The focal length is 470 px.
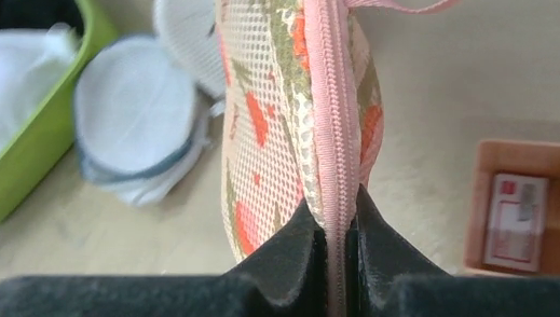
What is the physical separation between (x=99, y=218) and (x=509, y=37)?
47.9cm

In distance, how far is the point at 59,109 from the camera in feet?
1.84

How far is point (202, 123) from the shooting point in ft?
1.67

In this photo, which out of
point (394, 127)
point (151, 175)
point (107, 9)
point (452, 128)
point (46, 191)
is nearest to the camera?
point (452, 128)

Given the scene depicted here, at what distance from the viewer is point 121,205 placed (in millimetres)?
557

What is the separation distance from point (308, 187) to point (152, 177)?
40.5 centimetres

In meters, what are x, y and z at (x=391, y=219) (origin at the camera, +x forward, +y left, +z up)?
(0.390, -0.095, -0.052)

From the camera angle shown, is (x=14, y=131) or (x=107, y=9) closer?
(x=14, y=131)

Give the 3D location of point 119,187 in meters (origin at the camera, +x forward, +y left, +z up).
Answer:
(0.502, 0.162, -0.029)

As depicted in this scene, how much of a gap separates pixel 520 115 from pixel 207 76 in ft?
0.90

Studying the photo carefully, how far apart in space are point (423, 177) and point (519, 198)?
82 mm

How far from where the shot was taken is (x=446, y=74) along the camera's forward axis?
0.40 metres

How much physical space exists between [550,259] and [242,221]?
0.781 feet

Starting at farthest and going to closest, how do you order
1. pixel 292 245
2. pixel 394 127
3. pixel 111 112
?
pixel 111 112 > pixel 394 127 > pixel 292 245

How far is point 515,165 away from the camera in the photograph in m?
0.32

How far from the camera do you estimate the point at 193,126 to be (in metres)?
0.50

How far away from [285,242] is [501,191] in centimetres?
28.9

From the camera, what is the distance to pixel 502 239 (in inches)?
12.74

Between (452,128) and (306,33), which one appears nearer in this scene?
(306,33)

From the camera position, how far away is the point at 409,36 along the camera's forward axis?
428 millimetres

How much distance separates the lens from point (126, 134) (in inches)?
21.06

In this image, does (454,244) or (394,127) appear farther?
(394,127)

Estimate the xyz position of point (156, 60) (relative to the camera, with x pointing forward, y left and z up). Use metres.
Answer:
(0.524, 0.132, 0.107)
